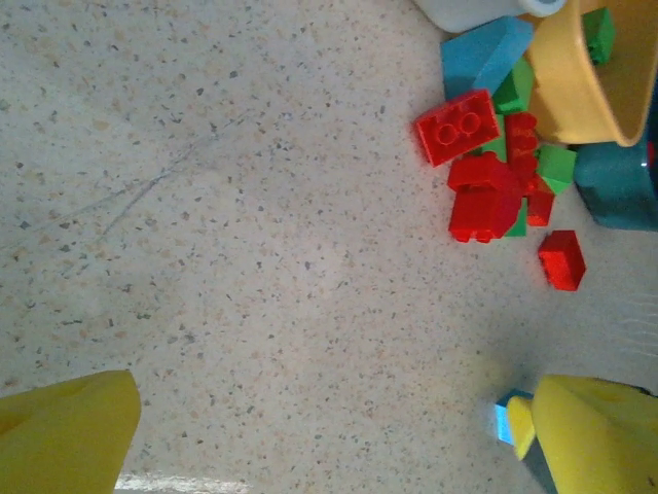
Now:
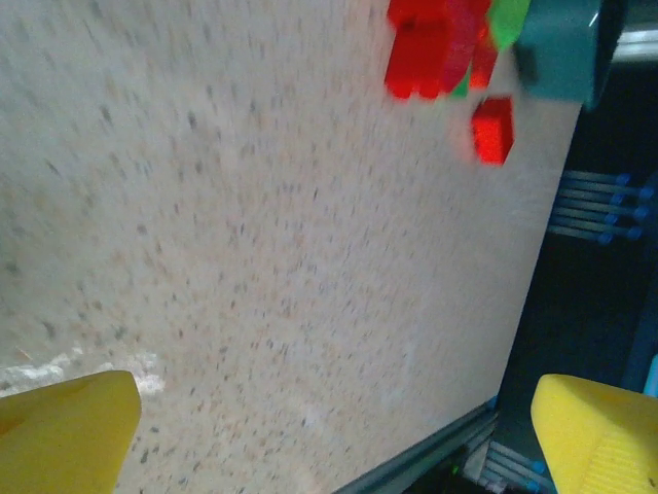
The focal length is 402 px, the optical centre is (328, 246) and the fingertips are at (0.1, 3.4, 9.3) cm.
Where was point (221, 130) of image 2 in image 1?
[325, 271]
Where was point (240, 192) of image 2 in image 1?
[336, 314]
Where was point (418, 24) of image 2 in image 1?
[472, 189]
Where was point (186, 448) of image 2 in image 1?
out of view
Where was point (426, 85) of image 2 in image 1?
[481, 233]
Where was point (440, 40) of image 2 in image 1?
[491, 199]
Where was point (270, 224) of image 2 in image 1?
[358, 338]
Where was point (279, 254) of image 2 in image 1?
[364, 363]
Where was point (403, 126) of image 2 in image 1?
[468, 261]
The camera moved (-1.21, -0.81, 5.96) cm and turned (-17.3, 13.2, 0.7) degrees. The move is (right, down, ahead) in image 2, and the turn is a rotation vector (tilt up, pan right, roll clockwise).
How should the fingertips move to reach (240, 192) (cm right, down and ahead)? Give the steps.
Same point in image 1: (336, 314)
Lens distortion: small
Without the rotation = (336, 314) rotated by (17.3, -13.2, -0.7) degrees = (242, 192)
Parallax in x = 242 - 240 = 2 px, too small to triangulate
Depth by eye: about 15.7 cm
Right of the camera = (x - centre x) * depth / focal length = (240 - 328) * 15.7 / 402 = -3.4 cm
Down from the camera = (y - centre y) * depth / focal length = (192 - 246) * 15.7 / 402 = -2.1 cm
From the fingertips = (right, down, depth) - fingertips = (-3.4, -2.1, 15.7) - (0.1, 3.4, 9.3) = (-3.5, -5.5, 6.4) cm
Would closing now pinch that exact spot? no
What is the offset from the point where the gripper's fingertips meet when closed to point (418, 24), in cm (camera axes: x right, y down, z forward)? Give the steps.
Same point in image 1: (472, 189)
Lens distortion: small
Without the rotation = (472, 189) rotated by (17.3, -13.2, -0.7) degrees = (380, 61)
Parallax in x = 380 - 418 = -38 px
Pixels from centre = 380 - 328 = 52 px
Depth = (focal length * move right - pixels from centre * move ahead) / parallax = (402 * (-1.21) - 52 * 5.96) / (-38) = (-486.42 - 309.92) / (-38) = -796.34 / (-38) = 21.0 cm
Right of the camera: about 4.7 cm
Down from the camera: about -11.8 cm
From the fingertips = (right, down, depth) - fingertips = (4.7, -11.8, 21.0) - (0.1, 3.4, 9.3) = (4.6, -15.2, 11.7) cm
Would closing now pinch that exact spot? no
